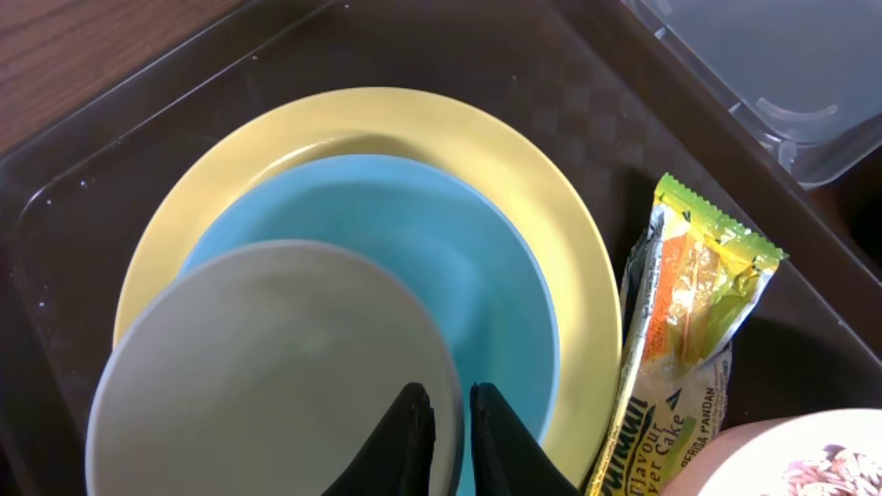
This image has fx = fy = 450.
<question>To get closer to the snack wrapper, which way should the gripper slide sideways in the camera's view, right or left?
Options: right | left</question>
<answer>right</answer>
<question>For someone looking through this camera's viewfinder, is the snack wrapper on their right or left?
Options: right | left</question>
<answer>right</answer>
